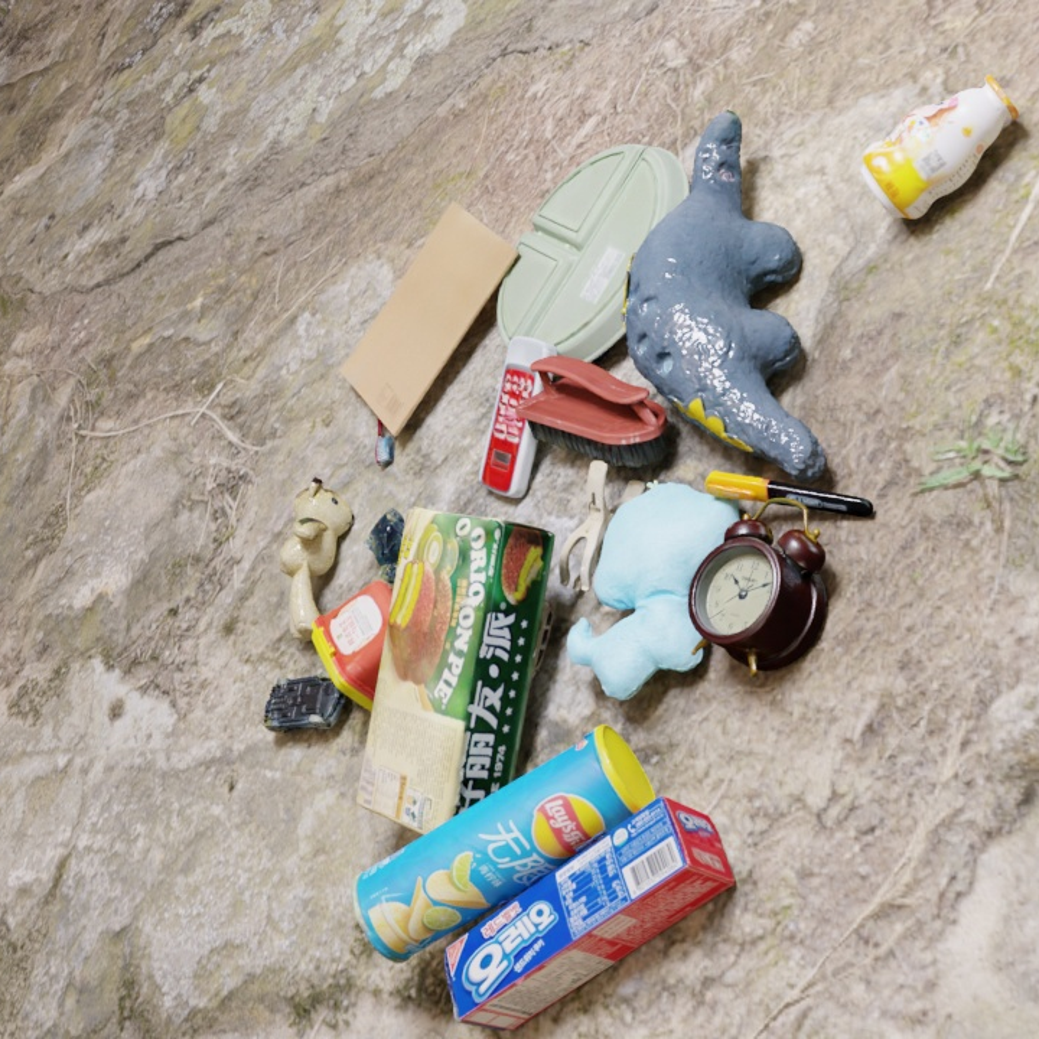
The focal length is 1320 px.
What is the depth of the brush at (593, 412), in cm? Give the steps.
Opposite edges: (519, 403), (668, 454)
Actual span across the view ≈ 12.5 cm
Span in pixels = sqrt((668 - 519)^2 + (454 - 403)^2) = 157 px
Depth = focal length * actual span / span in pixels = 1320 * 12.5 / 157 = 105.1 cm
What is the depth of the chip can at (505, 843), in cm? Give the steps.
Opposite edges: (363, 931), (639, 760)
Actual span across the view ≈ 22.2 cm
Span in pixels = sqrt((639 - 363)^2 + (931 - 760)^2) = 325 px
Depth = focal length * actual span / span in pixels = 1320 * 22.2 / 325 = 90.2 cm
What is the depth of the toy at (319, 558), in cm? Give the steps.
Opposite edges: (341, 496), (292, 629)
Actual span across the view ≈ 13.4 cm
Span in pixels = sqrt((341 - 292)^2 + (629 - 496)^2) = 142 px
Depth = focal length * actual span / span in pixels = 1320 * 13.4 / 142 = 124.6 cm
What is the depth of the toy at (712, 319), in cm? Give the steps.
Opposite edges: (721, 112), (764, 459)
Actual span across the view ≈ 26.6 cm
Span in pixels = sqrt((764 - 721)^2 + (459 - 112)^2) = 350 px
Depth = focal length * actual span / span in pixels = 1320 * 26.6 / 350 = 100.3 cm
